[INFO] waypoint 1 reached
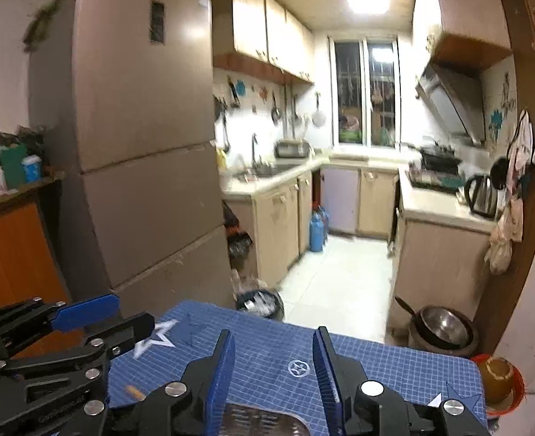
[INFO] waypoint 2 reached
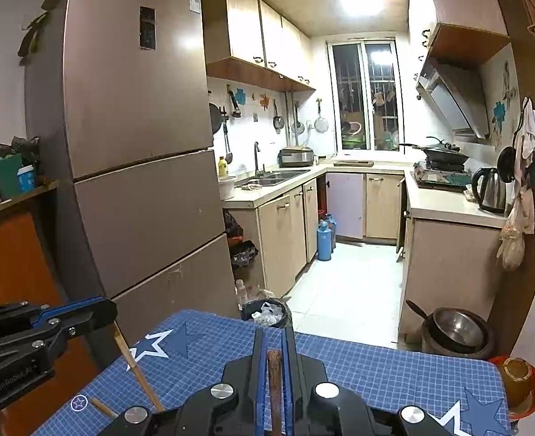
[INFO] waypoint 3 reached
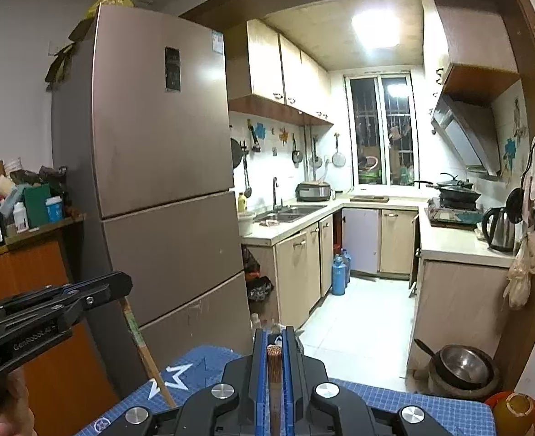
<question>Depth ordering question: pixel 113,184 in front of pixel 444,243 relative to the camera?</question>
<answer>Yes</answer>
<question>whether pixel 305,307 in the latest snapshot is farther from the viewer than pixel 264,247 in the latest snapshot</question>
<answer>Yes</answer>
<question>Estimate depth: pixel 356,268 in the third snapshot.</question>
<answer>2789 millimetres</answer>
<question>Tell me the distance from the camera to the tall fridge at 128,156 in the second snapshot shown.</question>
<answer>726 millimetres</answer>
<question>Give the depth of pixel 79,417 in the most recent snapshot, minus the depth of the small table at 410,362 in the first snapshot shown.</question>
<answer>234 millimetres</answer>
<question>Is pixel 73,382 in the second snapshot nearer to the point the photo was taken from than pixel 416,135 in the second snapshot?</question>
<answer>Yes</answer>
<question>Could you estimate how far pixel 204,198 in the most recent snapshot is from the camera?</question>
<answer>983 millimetres</answer>
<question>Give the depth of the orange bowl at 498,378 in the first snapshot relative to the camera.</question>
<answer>683 millimetres</answer>
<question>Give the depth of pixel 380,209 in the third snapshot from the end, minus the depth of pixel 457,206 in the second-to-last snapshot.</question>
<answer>1447 millimetres</answer>
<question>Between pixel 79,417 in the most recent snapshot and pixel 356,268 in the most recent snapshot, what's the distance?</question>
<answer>2695 millimetres</answer>
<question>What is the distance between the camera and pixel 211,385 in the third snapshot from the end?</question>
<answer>74 millimetres</answer>
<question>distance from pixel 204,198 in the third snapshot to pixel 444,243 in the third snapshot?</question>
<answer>1143 millimetres</answer>
